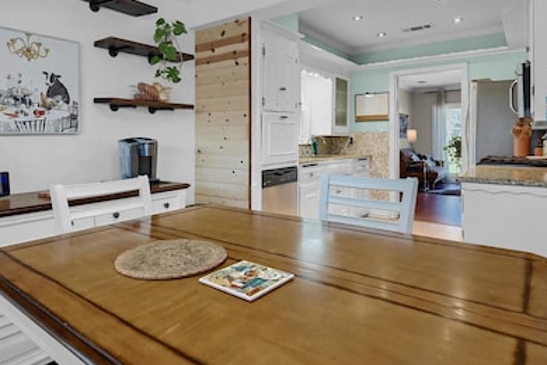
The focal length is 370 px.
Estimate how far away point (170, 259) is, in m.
1.106
